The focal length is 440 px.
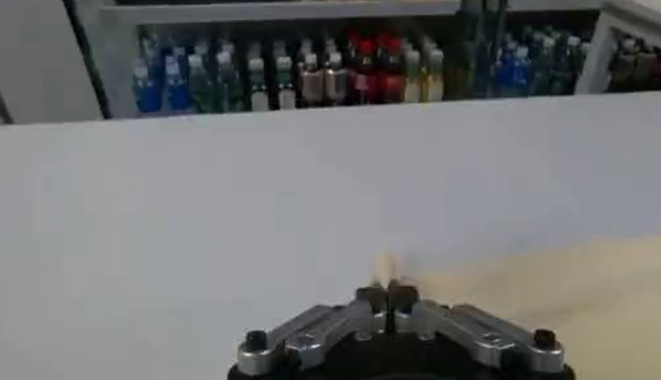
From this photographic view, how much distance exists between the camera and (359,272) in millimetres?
271

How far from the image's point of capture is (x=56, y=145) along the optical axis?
403 mm

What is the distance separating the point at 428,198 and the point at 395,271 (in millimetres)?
83

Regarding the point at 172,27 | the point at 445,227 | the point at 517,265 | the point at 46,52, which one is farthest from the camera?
the point at 46,52

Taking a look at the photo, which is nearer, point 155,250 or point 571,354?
point 571,354

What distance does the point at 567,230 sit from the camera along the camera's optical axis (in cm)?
29.8

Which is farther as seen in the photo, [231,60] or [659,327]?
[231,60]

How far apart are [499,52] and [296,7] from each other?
0.569 meters

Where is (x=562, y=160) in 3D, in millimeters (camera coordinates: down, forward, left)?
(-26, 370, -205)

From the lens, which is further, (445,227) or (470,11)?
(470,11)

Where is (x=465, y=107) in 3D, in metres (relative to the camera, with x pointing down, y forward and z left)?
(-0.088, 0.453, -0.143)

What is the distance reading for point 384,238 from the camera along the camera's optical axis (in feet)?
0.972

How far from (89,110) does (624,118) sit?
1872 millimetres

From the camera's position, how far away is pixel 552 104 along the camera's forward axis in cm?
45.5

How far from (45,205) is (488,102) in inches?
16.32

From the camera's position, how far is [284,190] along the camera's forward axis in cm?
34.2

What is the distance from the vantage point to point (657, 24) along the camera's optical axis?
0.836 meters

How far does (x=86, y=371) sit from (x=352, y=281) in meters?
0.145

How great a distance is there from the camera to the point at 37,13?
61.80 inches

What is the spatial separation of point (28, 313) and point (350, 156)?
0.244 meters

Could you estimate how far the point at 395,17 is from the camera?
1279 mm

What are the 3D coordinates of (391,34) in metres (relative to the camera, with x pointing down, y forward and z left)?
(-0.445, 1.235, -0.176)

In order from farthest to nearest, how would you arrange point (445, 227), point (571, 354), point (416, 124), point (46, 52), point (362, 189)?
point (46, 52), point (416, 124), point (362, 189), point (445, 227), point (571, 354)
